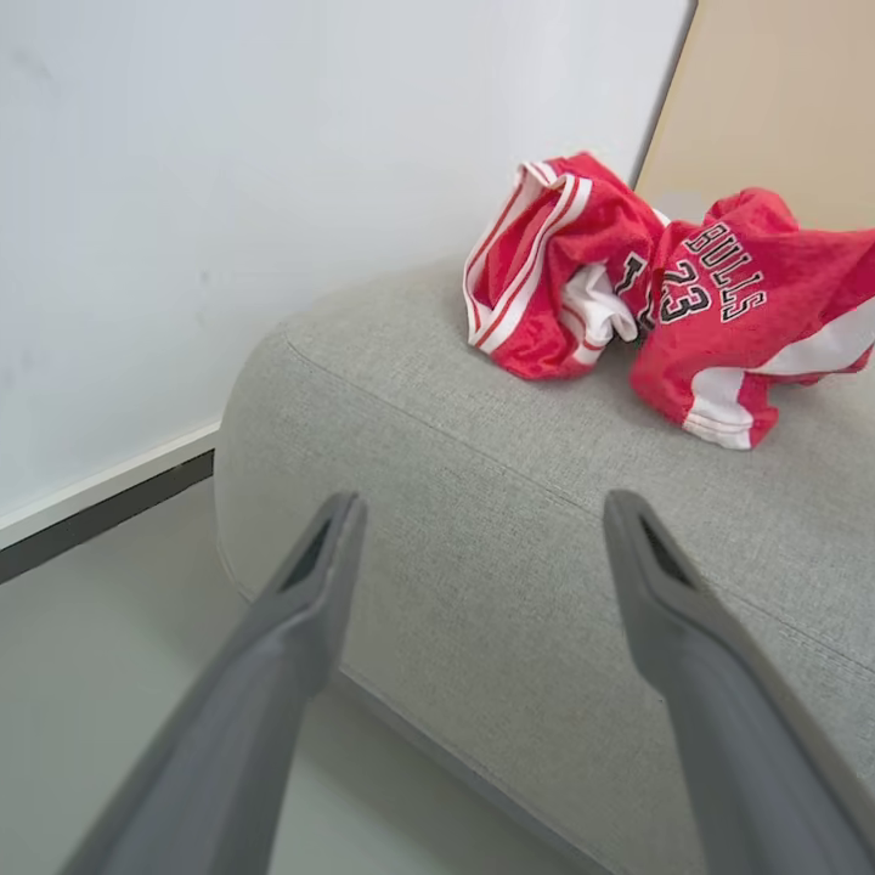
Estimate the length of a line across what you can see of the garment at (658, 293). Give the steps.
True size ≈ 25.5 cm
Opposite edges: (478, 244), (869, 352)
Size in pixels = √((869 − 478)² + (352 − 244)²) = 406 px
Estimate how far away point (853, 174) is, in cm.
107.0
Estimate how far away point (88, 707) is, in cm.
48.7
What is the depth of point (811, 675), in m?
0.281
